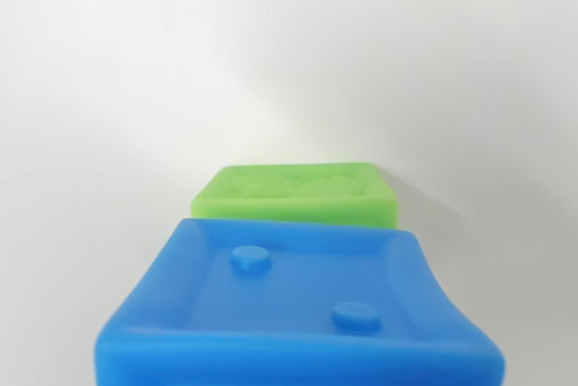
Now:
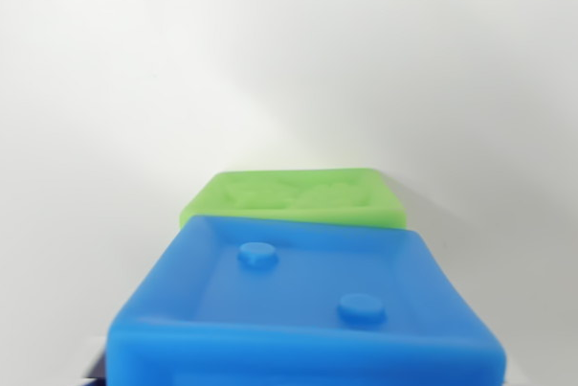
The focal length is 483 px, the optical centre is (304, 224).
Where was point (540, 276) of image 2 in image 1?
[526, 265]
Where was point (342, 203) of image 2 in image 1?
[339, 193]
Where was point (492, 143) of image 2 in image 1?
[481, 139]
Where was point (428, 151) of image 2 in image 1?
[421, 147]
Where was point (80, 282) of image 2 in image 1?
[93, 269]
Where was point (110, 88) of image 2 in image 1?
[123, 87]
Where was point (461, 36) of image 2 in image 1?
[452, 39]
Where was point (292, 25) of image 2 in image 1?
[293, 28]
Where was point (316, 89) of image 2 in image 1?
[316, 88]
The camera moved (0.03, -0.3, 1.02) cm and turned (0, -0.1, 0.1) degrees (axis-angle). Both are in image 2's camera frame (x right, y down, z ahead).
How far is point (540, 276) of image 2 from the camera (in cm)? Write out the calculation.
Same point in image 1: (526, 265)
Lens distortion: small
With the camera's turn undone = (526, 265) rotated by (0, 0.1, -0.1) degrees = (527, 265)
Parallax in x = 527 − 540 = -13 px
Pixels from centre = 527 − 304 = 223 px
Depth = (focal length × move right − pixels from centre × move ahead) ÷ parallax = (483 × 0.03 − 223 × 1.02) ÷ (-13) = (14.49 − 227.46) ÷ (-13) = -212.97 ÷ (-13) = 16.4 cm
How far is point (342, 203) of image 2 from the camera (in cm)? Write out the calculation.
Same point in image 1: (339, 193)
Lens distortion: small
With the camera's turn undone = (339, 193) rotated by (0, 0.1, -0.1) degrees = (340, 193)
Parallax in y = 193 − 203 = -10 px
Pixels from centre = 193 − 224 = -31 px
Depth = (focal length × move down − pixels from centre × move ahead) ÷ parallax = (483 × (-0.3) − (-31) × 1.02) ÷ (-10) = (-144.9 − (-31.62)) ÷ (-10) = -113.28 ÷ (-10) = 11.3 cm
